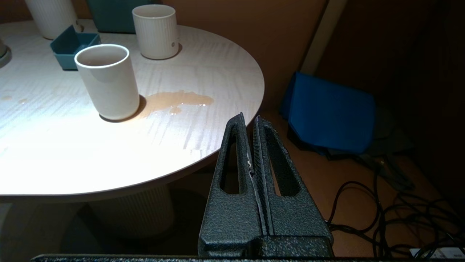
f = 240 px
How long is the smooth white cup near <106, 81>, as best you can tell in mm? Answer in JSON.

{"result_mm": 116}

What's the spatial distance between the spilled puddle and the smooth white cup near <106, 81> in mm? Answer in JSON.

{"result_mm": 130}

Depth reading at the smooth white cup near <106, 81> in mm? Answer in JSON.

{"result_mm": 320}

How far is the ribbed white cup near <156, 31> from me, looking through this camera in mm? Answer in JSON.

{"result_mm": 493}

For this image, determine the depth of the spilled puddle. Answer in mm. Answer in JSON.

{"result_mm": 428}

